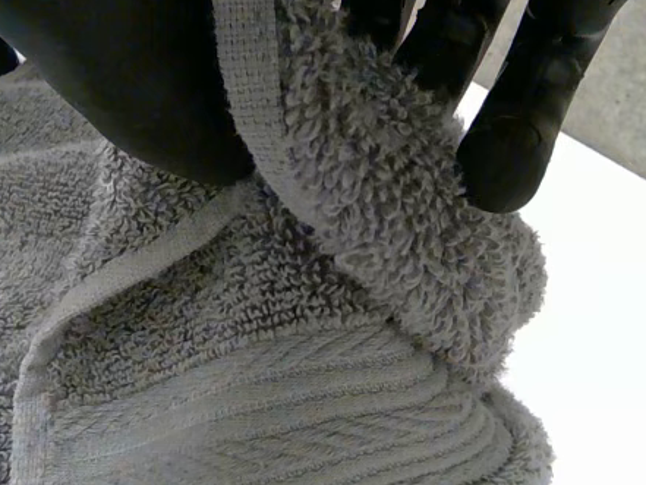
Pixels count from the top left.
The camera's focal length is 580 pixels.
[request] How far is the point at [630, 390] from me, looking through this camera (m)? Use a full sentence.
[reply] The point at [630, 390] is at a depth of 0.385 m.
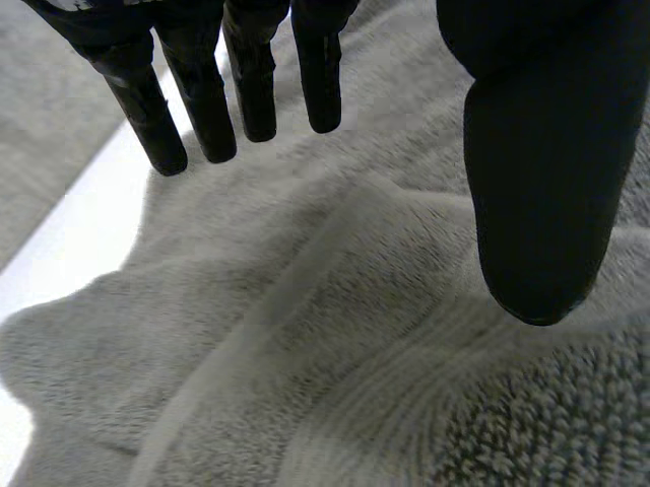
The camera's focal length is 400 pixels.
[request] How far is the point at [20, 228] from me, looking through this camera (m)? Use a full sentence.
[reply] The point at [20, 228] is at a depth of 0.508 m.
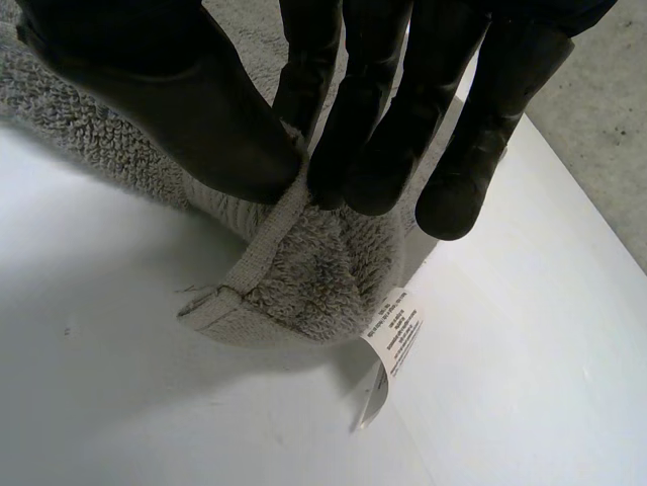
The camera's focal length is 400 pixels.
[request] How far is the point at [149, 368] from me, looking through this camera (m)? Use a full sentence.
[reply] The point at [149, 368] is at a depth of 0.121 m.
